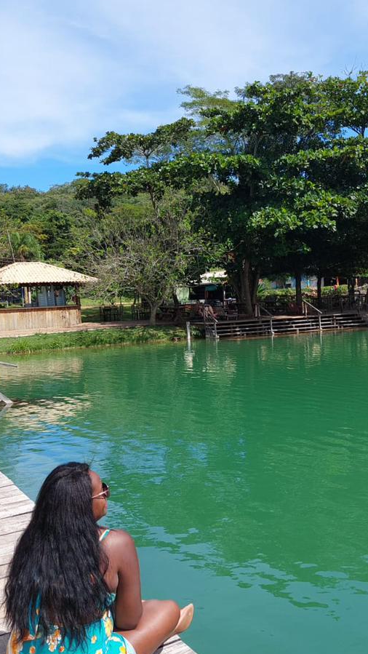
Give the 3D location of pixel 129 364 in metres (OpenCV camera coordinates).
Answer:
(-1.88, 1.28, 21.71)

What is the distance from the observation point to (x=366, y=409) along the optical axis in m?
13.3

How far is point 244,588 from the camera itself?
6018 millimetres

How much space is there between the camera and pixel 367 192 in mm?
30412

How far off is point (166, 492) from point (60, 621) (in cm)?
603

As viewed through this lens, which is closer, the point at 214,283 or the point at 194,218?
the point at 194,218

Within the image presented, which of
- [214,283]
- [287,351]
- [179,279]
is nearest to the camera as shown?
[287,351]

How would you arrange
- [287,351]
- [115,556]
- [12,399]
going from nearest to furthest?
1. [115,556]
2. [12,399]
3. [287,351]

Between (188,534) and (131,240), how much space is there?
77.2ft

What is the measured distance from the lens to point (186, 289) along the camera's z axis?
42.0 m

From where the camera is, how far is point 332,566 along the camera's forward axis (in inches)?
252

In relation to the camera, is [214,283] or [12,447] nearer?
[12,447]

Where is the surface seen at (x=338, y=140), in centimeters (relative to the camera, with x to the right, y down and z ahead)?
(776, -935, 3113)

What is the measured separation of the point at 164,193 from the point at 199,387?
721 inches

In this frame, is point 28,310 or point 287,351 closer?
point 287,351

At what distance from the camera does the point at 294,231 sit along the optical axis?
1199 inches

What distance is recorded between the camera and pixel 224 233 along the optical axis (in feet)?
95.0

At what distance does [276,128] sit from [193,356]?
1293 cm

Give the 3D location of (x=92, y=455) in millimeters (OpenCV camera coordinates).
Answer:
(-1521, 2124, 10663)

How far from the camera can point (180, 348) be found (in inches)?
1019

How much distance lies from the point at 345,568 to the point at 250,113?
82.2 feet

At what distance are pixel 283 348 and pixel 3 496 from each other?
19.3 meters

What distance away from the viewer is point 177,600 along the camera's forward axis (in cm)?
579
